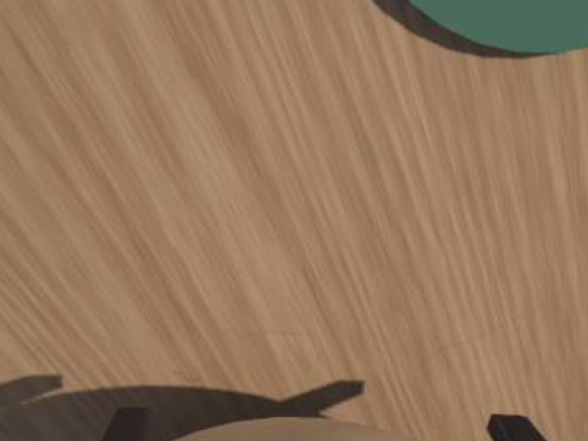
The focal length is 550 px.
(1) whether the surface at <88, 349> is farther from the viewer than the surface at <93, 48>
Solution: yep
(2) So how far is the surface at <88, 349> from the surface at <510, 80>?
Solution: Around 11.9cm, point to point.
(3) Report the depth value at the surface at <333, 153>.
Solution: Depth: 12.4cm.
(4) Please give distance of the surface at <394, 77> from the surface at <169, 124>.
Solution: Somewhere around 4.8cm.
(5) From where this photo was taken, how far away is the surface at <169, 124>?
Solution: It's roughly 11.8cm from the lens.
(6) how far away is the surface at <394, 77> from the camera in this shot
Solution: Roughly 11.8cm from the viewpoint.
